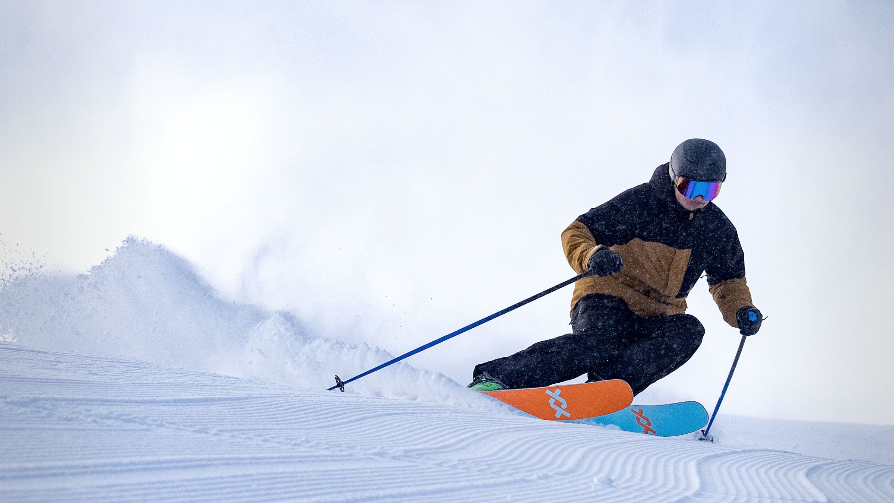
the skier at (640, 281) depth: 276 cm
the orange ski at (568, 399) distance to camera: 239 cm
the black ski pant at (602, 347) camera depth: 261 cm
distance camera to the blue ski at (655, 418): 261 cm
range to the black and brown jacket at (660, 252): 274 cm
